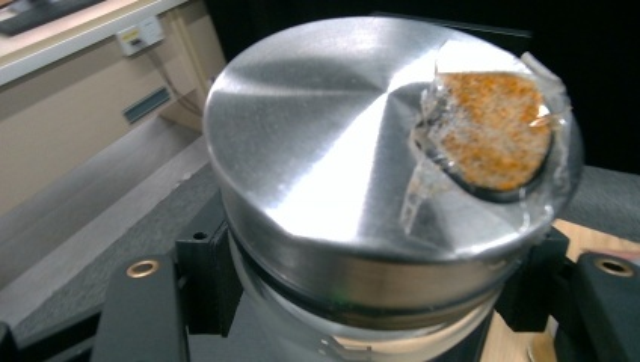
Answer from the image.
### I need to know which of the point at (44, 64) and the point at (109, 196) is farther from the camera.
point at (109, 196)

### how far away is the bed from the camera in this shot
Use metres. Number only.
bed not found

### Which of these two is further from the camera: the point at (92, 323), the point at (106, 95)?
point at (106, 95)

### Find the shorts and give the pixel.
shorts not visible

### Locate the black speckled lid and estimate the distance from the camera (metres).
black speckled lid not visible

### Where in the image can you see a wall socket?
(142, 32)

